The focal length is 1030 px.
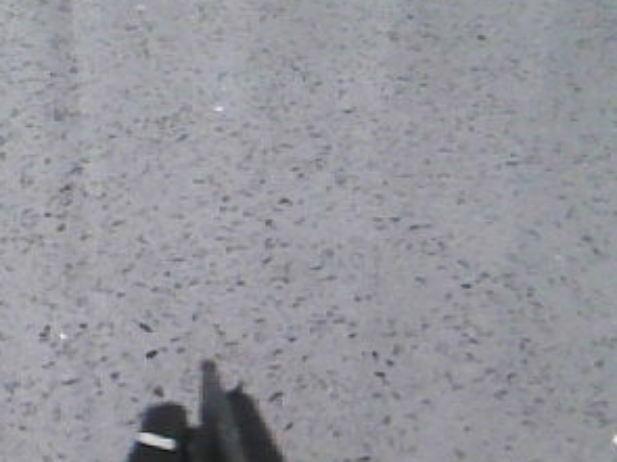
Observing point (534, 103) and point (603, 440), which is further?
point (534, 103)

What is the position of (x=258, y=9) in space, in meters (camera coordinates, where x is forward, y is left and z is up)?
(0.364, 0.018, 0.079)

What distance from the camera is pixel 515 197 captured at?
0.272 meters

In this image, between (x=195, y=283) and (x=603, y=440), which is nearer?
(x=603, y=440)

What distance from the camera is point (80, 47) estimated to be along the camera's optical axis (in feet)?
1.083

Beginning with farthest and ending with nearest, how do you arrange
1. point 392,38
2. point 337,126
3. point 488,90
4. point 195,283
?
point 392,38, point 488,90, point 337,126, point 195,283

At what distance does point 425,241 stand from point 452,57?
0.106 metres

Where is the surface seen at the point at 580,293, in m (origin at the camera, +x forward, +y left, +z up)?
(0.241, -0.060, -0.014)

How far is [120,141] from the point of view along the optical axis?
282 mm

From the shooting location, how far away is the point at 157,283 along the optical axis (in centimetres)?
23.2

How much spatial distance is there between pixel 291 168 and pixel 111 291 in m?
0.070

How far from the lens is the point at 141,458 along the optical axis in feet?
0.318

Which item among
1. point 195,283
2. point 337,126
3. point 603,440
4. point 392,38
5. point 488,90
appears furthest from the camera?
point 392,38

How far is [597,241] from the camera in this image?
259mm

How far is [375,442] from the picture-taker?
198 millimetres

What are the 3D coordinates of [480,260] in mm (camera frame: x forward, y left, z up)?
(249, -40, -7)

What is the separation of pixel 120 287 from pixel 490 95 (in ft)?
0.467

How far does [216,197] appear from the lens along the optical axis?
0.860 ft

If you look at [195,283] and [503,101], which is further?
[503,101]

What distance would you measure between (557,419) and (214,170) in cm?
11.1

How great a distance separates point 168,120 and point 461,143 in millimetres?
83

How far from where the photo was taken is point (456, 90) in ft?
1.052

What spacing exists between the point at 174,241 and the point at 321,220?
37mm
